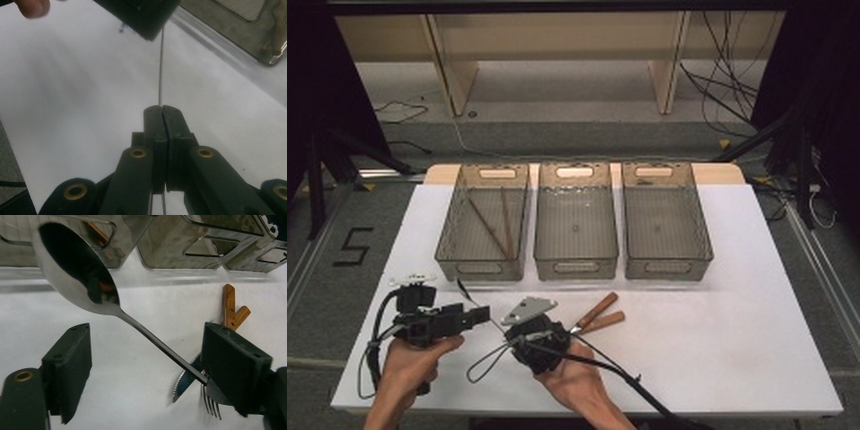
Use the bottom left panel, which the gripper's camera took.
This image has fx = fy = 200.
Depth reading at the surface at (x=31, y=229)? 13.2 cm.
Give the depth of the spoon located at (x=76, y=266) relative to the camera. 10.7 cm.
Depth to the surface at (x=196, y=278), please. 28.6 cm.
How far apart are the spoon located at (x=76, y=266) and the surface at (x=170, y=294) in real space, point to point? 15.6 cm.
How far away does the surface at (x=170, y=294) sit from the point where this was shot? 24.6 cm.
